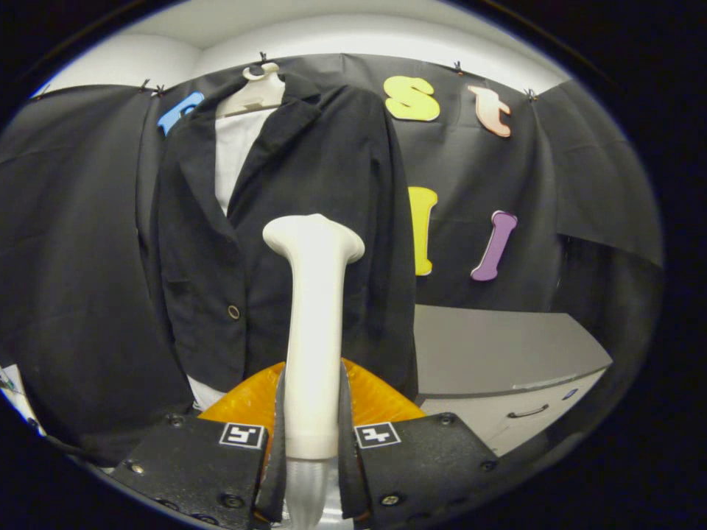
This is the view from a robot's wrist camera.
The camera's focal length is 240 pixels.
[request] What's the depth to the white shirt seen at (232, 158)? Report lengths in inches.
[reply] 11.0 inches.
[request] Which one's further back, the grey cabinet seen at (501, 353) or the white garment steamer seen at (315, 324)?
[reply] The grey cabinet.
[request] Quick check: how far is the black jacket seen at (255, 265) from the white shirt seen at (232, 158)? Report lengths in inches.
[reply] 7.3 inches.
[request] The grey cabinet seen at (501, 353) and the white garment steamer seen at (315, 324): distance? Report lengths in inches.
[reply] 15.2 inches.
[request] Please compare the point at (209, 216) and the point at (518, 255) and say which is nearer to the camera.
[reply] The point at (209, 216).
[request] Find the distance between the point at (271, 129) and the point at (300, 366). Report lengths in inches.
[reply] 12.3 inches.
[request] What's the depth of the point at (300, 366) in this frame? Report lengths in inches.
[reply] 4.0 inches.
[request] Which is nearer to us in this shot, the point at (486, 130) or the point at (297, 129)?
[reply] The point at (297, 129).
